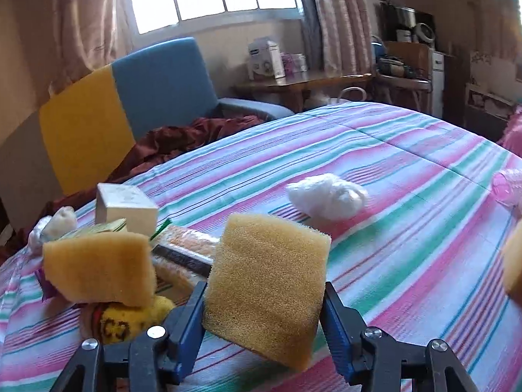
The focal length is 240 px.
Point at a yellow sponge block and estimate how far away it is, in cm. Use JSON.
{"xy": [265, 288], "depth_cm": 10.2}
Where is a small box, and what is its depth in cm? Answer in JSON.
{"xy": [265, 57], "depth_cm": 96.0}
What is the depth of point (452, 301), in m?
0.11
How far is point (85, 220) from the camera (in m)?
0.31
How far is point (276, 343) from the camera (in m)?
0.10
